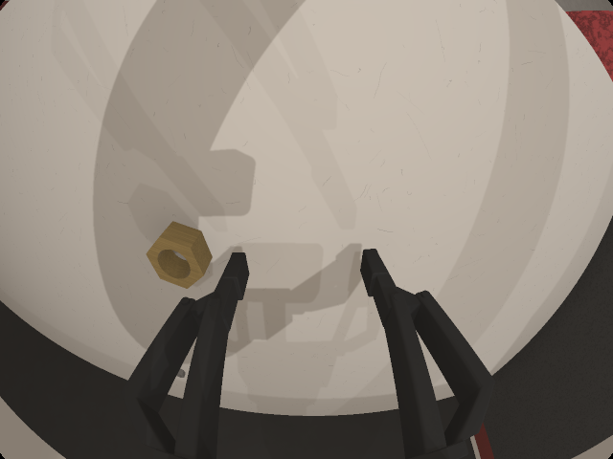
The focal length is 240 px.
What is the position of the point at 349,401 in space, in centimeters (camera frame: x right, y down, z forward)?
(7.3, 29.6, 32.7)

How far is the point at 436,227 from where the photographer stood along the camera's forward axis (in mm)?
150

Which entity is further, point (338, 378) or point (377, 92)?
point (338, 378)

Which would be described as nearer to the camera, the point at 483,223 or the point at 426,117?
the point at 426,117

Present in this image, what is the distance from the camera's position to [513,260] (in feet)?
0.567

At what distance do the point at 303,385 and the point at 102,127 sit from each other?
1.179ft

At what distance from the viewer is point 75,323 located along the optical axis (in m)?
0.234

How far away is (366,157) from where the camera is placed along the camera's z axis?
0.413ft

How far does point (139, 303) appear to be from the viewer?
19.1 cm

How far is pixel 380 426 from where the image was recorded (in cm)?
42.8

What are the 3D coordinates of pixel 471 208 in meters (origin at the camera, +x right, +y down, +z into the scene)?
(0.121, -0.015, 0.143)

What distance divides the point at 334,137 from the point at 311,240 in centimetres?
6.7

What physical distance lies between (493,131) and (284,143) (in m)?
0.138

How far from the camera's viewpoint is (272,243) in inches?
6.07

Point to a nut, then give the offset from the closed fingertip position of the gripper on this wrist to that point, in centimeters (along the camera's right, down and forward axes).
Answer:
(187, 247), offset (-7.1, -1.0, -1.3)

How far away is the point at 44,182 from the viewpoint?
0.118m

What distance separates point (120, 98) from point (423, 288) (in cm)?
26.7

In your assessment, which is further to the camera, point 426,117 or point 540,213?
point 540,213
